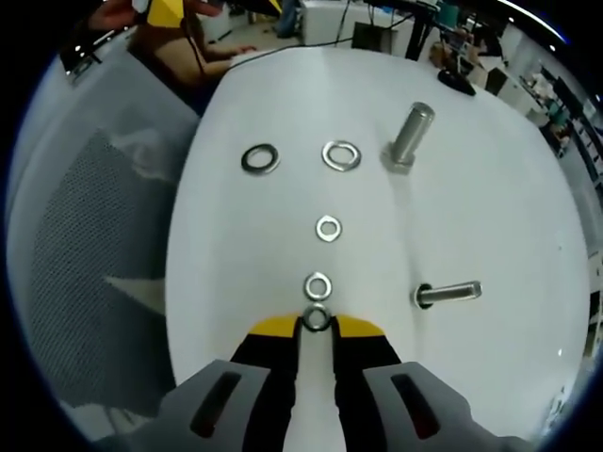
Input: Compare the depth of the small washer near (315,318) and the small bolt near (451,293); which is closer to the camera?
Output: Closer: the small bolt
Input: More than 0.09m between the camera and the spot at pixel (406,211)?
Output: yes
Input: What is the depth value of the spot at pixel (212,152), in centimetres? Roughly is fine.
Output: Approximately 18cm.
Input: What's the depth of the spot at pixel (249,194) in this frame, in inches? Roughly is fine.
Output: Approximately 6in.
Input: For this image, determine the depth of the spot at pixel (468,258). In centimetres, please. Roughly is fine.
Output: 14cm, roughly.
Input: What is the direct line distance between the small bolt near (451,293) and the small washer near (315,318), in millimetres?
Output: About 88mm.
